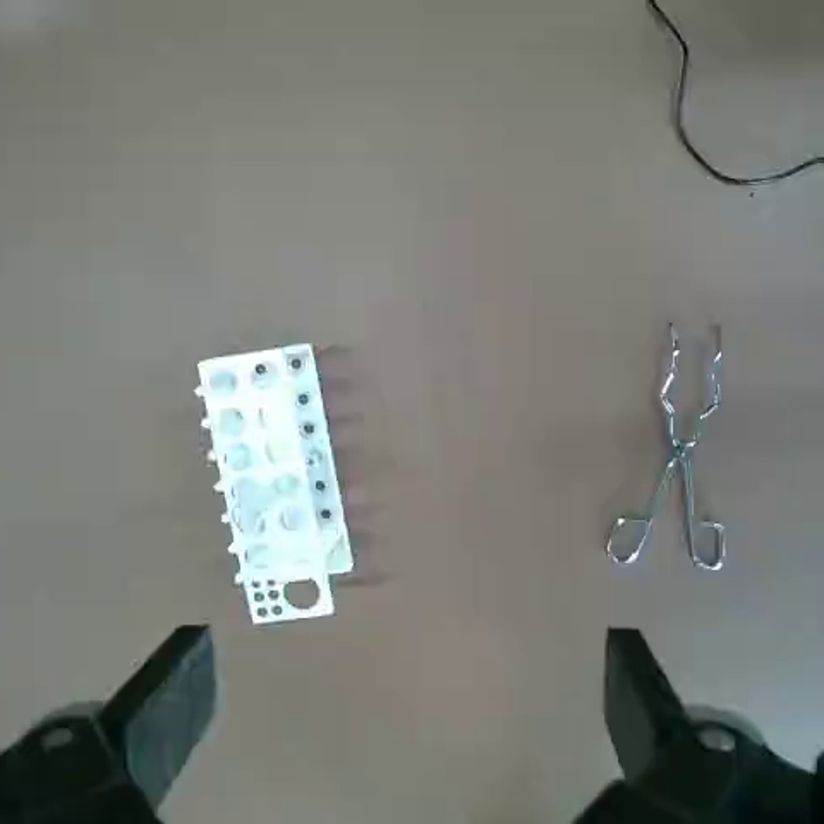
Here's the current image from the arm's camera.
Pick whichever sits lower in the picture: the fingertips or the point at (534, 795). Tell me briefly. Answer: The point at (534, 795) is lower in the picture.
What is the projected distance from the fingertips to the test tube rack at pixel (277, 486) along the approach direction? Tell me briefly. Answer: The test tube rack is 37.8 centimetres ahead.
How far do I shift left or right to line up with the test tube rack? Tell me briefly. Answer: Approximately 13.7 centimetres to the left.
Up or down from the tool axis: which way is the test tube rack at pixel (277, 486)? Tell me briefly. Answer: It's down in the gripper's frame.
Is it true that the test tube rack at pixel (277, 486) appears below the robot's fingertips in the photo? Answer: No.
